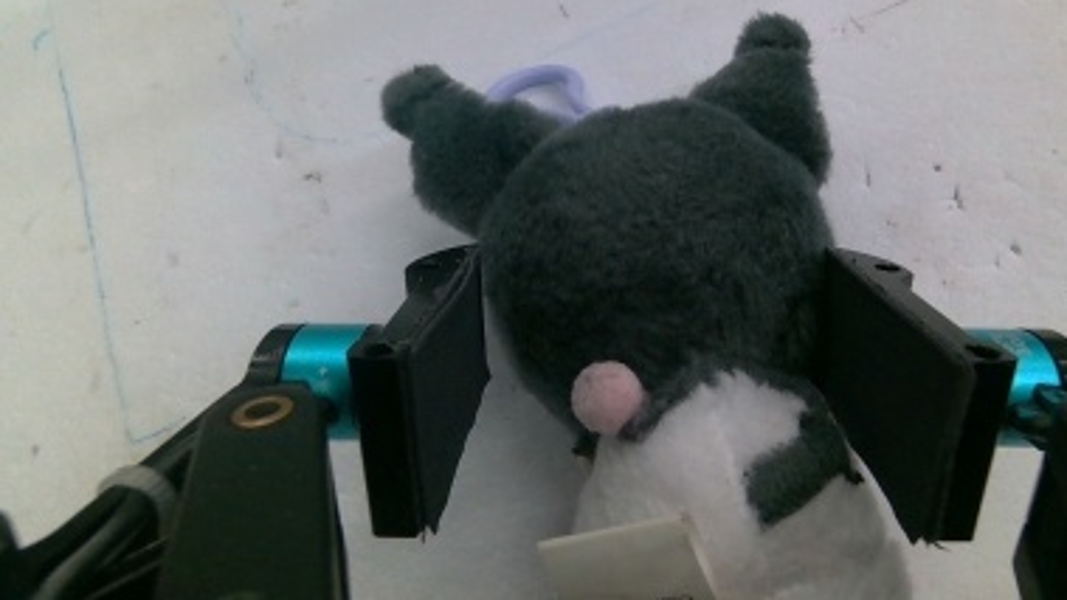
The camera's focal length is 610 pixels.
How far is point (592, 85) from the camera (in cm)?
16.5
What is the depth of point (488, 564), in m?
0.123
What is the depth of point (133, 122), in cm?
17.6
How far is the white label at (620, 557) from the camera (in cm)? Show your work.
Physical size ≈ 1.8 cm
Edge pixels: (541, 557), (702, 557)
Size in the image = 702 - 541 = 161 px
Depth = focal length · physical size / size in the image = 610 · 1.8 / 161 = 6.8 cm
